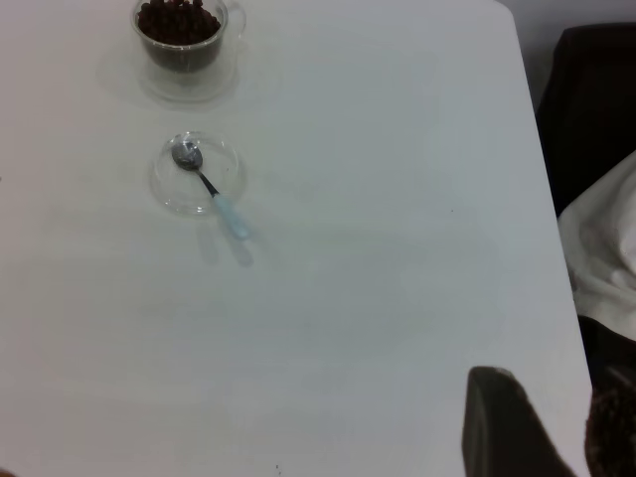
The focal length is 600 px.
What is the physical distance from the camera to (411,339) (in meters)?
0.495

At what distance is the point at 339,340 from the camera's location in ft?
1.600

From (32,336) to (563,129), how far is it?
30.39 inches

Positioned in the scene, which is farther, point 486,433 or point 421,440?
point 421,440

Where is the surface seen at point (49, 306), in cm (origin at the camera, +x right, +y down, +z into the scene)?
(-20.7, 4.9, 47.8)

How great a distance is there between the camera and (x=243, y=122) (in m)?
0.592

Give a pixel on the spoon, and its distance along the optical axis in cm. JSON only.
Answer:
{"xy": [215, 195], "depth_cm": 54.5}

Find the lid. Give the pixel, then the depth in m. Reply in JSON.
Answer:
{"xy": [195, 177], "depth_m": 0.553}

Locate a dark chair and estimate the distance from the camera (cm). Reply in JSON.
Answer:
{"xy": [591, 99], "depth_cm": 86.0}

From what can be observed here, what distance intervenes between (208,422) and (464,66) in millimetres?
460

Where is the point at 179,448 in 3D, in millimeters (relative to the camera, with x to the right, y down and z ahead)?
(-95, 146, 435)

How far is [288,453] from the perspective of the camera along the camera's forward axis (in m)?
0.440

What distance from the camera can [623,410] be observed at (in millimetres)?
114

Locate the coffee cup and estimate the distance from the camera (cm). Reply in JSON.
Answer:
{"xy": [185, 44], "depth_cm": 56.5}

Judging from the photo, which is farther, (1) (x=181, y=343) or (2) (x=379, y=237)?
(2) (x=379, y=237)

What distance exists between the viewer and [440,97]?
63.6cm

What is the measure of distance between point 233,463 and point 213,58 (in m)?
0.373

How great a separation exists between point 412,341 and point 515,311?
96mm

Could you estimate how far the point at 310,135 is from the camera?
59.2cm

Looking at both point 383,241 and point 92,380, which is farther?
point 383,241

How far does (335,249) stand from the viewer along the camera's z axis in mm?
530
